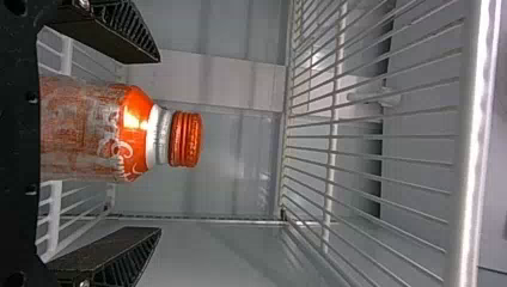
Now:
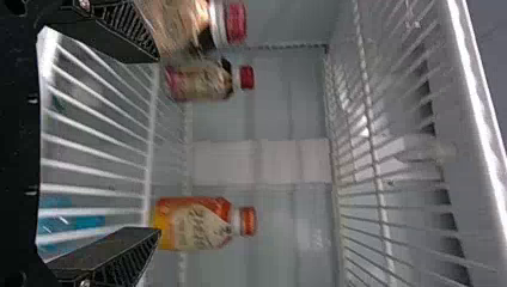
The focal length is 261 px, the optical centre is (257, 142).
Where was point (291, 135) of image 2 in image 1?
[247, 54]
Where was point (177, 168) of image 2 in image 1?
[107, 72]
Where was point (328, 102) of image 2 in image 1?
[291, 25]
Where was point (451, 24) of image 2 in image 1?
out of view
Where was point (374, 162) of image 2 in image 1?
[335, 91]
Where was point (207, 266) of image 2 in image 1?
[140, 185]
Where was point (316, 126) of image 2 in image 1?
[274, 50]
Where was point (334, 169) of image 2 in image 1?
[286, 99]
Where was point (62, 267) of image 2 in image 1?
on the gripper
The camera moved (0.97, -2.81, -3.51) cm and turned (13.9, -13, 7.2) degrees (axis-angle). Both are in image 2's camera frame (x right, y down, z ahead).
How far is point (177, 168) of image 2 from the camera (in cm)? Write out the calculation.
Match in image 1: (107, 72)
Lens distortion: small
Without the rotation = (107, 72) rotated by (-13.9, 13, -7.2) degrees = (178, 154)
Disparity in y = 154 − 168 = -14 px
Pixels from centre = 154 − 142 = 12 px
Depth = (focal length × move down − pixels from centre × move ahead) ÷ disparity = (261 × (-2.81) − 12 × (-3.51)) ÷ (-14) = (-733.41 − (-42.12)) ÷ (-14) = -691.29 ÷ (-14) = 49.4 cm
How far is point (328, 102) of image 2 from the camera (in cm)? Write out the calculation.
Match in image 1: (291, 25)
Lens distortion: small
Without the rotation = (291, 25) rotated by (-13.9, 13, -7.2) degrees = (338, 84)
Disparity in y = 84 − 102 = -18 px
Pixels from centre = 84 − 142 = -58 px
Depth = (focal length × move down − pixels from centre × move ahead) ÷ disparity = (261 × (-2.81) − (-58) × (-3.51)) ÷ (-18) = (-733.41 − 203.58) ÷ (-18) = -936.99 ÷ (-18) = 52.1 cm
